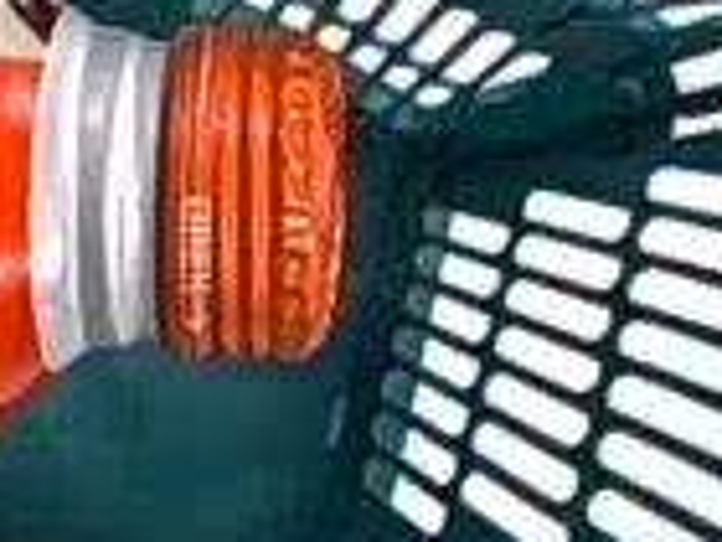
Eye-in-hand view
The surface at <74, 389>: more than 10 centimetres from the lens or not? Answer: Yes.
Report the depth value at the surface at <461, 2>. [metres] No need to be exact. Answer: 0.29
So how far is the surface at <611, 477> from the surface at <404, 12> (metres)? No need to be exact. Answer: 0.13
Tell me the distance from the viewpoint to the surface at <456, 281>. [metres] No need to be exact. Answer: 0.35
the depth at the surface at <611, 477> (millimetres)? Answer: 279
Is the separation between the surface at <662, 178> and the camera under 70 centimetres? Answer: Yes.
